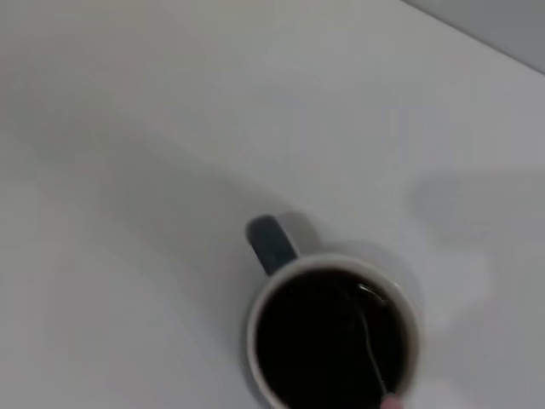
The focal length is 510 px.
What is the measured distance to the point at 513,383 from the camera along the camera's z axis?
302mm

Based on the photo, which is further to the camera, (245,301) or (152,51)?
(152,51)

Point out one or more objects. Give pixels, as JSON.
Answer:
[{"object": "cup", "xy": [252, 328]}]

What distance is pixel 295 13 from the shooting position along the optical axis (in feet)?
1.254

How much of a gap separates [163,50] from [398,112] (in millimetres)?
172

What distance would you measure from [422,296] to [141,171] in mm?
196

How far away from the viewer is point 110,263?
0.322 m

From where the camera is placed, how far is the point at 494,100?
35.9cm

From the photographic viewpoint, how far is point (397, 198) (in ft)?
1.105

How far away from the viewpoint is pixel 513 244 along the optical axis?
32.8 centimetres

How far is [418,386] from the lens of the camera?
0.991 feet

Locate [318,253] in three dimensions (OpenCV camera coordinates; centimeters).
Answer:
(2.6, 3.0, 32.5)

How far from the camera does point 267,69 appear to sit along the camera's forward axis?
1.204 ft

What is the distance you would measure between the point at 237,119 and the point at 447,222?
0.509ft

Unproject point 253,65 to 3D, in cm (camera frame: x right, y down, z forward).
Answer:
(-1.8, -10.0, 36.8)

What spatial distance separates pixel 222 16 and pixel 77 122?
0.424ft
